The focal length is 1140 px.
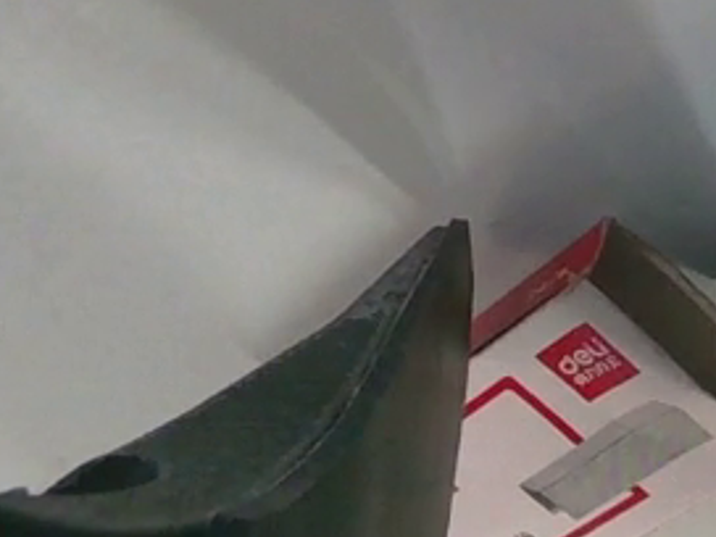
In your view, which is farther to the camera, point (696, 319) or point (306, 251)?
point (306, 251)

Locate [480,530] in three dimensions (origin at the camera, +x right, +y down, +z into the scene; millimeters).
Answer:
(19, 39, 174)

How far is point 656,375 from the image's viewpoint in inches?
5.77

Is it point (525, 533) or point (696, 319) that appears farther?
point (525, 533)

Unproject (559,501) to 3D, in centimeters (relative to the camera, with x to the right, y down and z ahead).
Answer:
(2.9, 3.3, 16.6)

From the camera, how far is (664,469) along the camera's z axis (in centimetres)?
15.6

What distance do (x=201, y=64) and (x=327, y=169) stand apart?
0.072 ft

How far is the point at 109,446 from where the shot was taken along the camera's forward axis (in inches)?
8.29

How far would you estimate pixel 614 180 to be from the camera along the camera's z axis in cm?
14.5

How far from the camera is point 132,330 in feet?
0.63

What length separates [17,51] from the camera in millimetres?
168

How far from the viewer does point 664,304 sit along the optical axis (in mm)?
146

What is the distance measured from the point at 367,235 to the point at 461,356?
0.112ft

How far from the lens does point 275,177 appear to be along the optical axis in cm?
16.5

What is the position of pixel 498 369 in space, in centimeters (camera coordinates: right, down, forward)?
(1.9, 1.4, 15.6)

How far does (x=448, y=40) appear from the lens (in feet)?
0.47

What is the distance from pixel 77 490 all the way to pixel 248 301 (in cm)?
10.2

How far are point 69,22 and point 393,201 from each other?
0.163 ft
